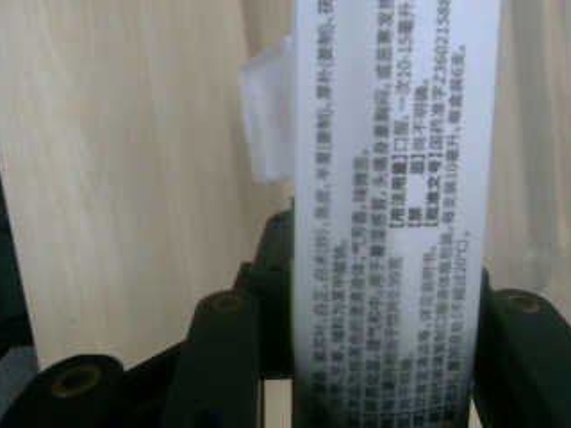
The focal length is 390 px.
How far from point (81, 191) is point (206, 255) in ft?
0.32

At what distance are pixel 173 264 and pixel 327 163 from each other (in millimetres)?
253

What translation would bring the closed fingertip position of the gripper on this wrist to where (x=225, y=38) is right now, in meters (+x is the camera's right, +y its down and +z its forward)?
(-0.059, -0.129, 0.161)

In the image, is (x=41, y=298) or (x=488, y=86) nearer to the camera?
(x=488, y=86)

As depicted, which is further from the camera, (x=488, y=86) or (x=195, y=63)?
(x=195, y=63)

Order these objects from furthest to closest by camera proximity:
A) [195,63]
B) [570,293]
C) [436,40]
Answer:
[570,293] → [195,63] → [436,40]

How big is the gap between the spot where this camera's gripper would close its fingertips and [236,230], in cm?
18.8

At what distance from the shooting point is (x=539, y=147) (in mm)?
285

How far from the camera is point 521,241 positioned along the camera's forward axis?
0.30 m

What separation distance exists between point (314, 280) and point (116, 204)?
0.839ft

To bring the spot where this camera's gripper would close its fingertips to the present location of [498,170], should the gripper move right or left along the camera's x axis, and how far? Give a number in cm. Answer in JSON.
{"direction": "right", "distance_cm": 14.7}

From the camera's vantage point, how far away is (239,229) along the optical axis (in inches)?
11.46

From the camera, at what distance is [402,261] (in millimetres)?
63

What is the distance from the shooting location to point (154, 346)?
0.30 meters

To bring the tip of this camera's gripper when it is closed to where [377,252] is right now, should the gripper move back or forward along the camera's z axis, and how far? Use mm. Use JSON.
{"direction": "back", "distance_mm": 48}

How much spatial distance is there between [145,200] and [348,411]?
0.25 m

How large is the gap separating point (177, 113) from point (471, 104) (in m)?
0.25

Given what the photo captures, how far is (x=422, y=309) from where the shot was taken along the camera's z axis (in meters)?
0.07

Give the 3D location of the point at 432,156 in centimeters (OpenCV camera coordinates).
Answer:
(2.3, -0.9, 6.0)

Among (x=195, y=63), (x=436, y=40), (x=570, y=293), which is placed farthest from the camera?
(x=570, y=293)

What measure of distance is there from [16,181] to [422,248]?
0.31 m

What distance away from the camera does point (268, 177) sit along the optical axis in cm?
22.2

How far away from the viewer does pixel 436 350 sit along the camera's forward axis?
6.6 cm

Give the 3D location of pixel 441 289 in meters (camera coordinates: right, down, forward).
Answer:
(0.027, 0.013, 0.064)

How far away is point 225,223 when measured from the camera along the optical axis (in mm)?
290

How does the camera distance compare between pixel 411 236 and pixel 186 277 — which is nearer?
pixel 411 236

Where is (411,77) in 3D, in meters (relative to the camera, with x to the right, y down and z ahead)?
(0.019, -0.021, 0.058)
